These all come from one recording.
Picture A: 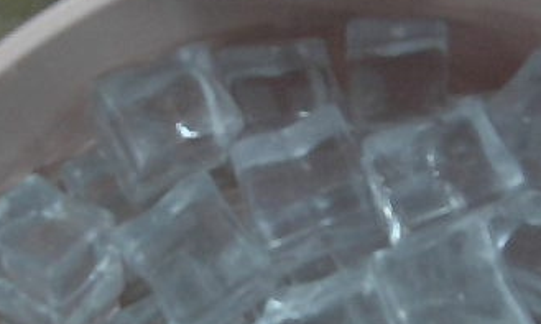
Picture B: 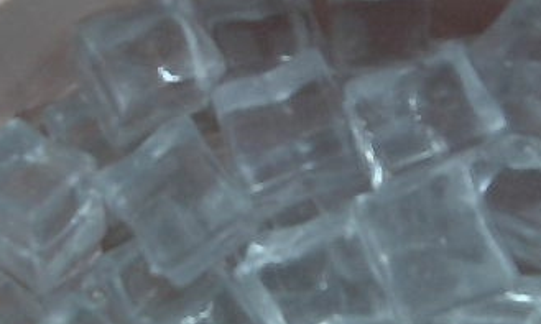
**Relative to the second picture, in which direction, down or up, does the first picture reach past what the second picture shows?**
up

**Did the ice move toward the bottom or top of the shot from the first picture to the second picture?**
top

